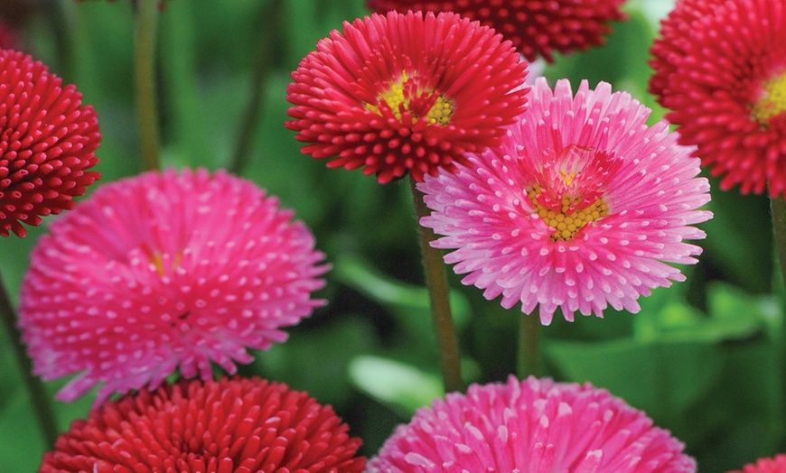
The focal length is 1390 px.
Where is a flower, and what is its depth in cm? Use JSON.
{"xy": [165, 281], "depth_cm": 21.5}
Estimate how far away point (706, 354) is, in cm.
27.1
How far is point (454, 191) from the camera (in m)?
0.18
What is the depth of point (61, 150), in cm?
18.3
